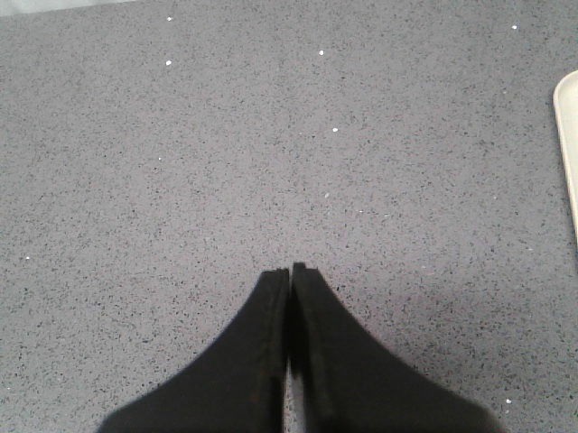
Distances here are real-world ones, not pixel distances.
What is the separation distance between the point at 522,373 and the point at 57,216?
452mm

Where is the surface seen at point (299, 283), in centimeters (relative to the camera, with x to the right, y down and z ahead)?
(0.2, 2.2, 11.2)

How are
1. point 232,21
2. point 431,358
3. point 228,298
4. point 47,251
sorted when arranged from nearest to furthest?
1. point 431,358
2. point 228,298
3. point 47,251
4. point 232,21

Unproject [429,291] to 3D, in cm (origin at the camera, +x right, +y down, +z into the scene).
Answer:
(11.2, 7.6, 35.7)

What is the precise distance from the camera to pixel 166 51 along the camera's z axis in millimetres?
553

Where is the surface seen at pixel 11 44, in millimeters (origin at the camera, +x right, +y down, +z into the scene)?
(-392, -214, 628)

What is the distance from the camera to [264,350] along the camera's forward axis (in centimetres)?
8.0

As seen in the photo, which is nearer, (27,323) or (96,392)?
(96,392)

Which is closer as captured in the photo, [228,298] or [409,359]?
[409,359]

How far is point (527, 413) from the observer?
0.306 metres

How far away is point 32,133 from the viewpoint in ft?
1.762

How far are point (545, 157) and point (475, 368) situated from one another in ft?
0.627

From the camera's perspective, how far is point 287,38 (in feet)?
1.708

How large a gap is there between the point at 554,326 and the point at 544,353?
2.2 cm

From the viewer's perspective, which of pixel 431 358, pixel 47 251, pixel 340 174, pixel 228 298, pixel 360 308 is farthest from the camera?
pixel 47 251

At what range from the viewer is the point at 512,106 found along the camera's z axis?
41.6 cm

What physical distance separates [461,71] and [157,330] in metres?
0.381

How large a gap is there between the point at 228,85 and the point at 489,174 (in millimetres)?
292

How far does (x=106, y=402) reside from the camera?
0.372 m

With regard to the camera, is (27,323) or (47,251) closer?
(27,323)

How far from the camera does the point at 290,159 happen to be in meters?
0.442

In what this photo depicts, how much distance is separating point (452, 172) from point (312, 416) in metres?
0.360

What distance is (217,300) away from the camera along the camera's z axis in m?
0.391
